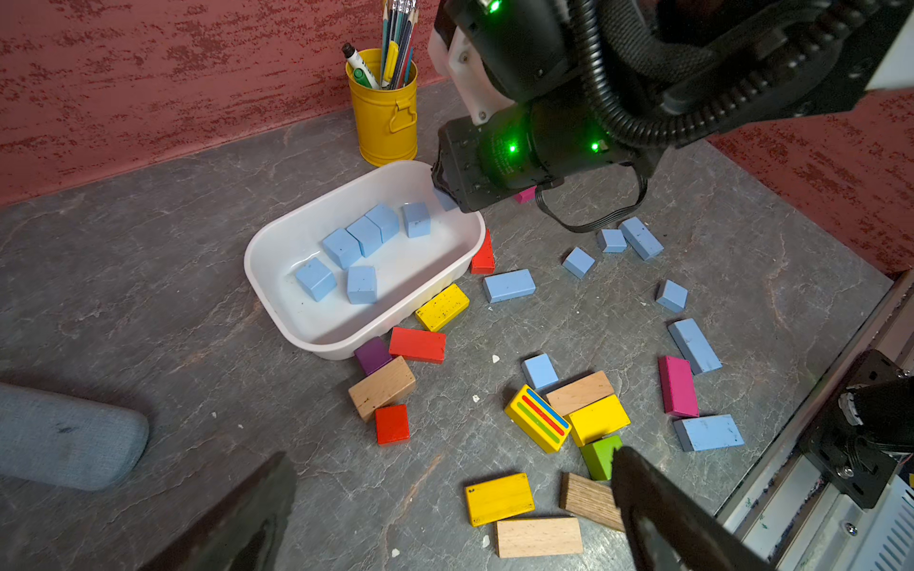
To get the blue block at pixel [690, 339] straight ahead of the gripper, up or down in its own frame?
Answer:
down
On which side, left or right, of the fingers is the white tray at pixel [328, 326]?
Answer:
left
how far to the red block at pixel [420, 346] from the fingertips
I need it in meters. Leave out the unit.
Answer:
0.259
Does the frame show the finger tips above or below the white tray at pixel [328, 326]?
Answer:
below
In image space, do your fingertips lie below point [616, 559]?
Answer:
no
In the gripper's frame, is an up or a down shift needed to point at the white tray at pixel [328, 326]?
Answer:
down
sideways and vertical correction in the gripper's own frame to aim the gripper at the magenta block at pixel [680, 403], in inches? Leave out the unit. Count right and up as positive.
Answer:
9.8, -7.0
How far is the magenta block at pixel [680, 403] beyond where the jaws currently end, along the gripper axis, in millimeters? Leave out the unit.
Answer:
193
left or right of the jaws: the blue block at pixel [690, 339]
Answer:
right
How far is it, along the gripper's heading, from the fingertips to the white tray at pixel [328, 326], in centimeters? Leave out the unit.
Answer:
24.2
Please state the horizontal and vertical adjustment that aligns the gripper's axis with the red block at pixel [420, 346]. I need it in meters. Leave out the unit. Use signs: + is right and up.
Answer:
-0.036, -0.128
